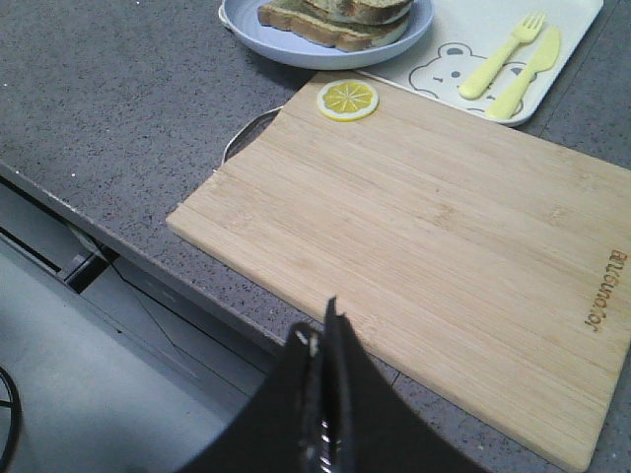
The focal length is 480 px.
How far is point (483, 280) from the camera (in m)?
0.341
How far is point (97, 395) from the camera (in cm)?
117.8
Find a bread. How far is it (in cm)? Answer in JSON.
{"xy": [380, 34], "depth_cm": 48.7}
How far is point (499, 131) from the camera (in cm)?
42.6
